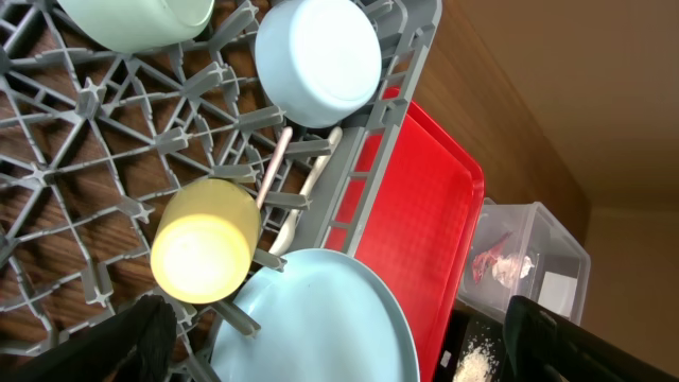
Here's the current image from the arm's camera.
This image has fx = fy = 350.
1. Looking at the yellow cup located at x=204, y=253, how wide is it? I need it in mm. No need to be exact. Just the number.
58
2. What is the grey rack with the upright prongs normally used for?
It is normally used for holding dishes while they are washed or drained.
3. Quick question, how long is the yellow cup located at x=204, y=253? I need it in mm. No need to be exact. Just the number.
91
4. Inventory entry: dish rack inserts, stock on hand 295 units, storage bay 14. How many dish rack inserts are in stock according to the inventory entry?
The entry lists 295 units in stock.
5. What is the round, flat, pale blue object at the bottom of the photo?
It is a plate.
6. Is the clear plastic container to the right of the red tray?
Yes, the clear container is to the right of the red tray.
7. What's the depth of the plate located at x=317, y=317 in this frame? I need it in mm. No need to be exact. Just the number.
285
